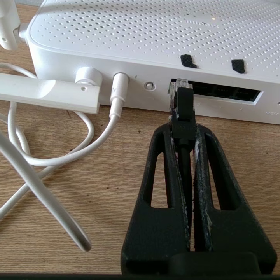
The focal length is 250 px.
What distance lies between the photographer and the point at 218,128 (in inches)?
6.10

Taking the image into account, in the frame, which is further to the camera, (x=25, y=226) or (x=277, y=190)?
(x=277, y=190)

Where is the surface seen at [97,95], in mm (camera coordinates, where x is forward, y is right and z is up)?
(128, -21, 22)

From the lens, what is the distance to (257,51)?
151 mm

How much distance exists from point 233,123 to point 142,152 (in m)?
0.065

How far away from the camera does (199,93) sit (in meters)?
0.149

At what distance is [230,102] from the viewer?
14.9cm

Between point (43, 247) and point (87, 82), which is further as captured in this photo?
point (87, 82)

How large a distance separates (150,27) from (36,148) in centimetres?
9.6

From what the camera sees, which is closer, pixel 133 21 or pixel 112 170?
pixel 112 170

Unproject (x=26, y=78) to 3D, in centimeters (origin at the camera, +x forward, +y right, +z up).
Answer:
(12.9, -5.5, 3.0)

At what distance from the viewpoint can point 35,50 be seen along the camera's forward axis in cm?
13.6

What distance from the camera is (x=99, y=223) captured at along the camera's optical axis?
4.44 inches

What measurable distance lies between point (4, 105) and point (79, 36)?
58mm

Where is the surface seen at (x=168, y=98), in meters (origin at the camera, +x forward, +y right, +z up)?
(0.151, 0.017, 0.025)

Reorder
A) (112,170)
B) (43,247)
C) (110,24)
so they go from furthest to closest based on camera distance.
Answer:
(110,24), (112,170), (43,247)

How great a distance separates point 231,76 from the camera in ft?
0.442

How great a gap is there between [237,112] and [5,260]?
14.2 cm

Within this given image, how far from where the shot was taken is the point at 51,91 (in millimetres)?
125

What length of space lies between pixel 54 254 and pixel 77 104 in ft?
0.221

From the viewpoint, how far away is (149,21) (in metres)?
0.158

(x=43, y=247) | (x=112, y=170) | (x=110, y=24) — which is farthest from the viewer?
(x=110, y=24)
